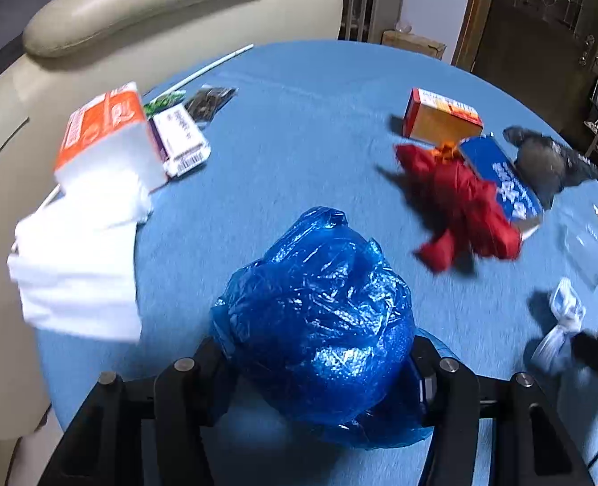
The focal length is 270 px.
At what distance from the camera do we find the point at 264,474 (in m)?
0.105

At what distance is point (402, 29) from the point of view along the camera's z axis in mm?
1623

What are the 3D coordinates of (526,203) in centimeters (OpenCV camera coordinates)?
(17.1, -3.0, 15.3)

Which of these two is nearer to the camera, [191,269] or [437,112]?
[191,269]

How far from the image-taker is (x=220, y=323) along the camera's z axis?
8.9cm

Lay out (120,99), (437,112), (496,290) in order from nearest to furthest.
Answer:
(496,290)
(120,99)
(437,112)

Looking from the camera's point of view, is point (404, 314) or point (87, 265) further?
point (87, 265)

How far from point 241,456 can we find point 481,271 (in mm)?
204

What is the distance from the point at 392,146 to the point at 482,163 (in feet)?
0.315

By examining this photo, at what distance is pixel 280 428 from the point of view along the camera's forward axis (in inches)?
4.76

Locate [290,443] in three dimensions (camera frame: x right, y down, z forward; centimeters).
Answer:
(-0.6, 10.5, 11.6)

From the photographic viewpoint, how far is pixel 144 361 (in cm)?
13.8

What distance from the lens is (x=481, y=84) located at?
0.426m

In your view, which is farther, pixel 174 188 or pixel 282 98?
pixel 282 98

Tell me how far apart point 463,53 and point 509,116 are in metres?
2.134

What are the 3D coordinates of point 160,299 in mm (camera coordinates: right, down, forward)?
(-92, 37, 162)

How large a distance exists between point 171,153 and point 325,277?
0.696 ft

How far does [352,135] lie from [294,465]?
28.0cm

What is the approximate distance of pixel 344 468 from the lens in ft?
0.351

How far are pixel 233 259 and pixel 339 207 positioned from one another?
0.290 ft

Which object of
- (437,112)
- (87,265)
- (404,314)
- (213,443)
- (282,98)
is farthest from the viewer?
(282,98)

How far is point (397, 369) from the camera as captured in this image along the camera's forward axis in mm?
77

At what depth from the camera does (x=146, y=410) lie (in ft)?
0.210
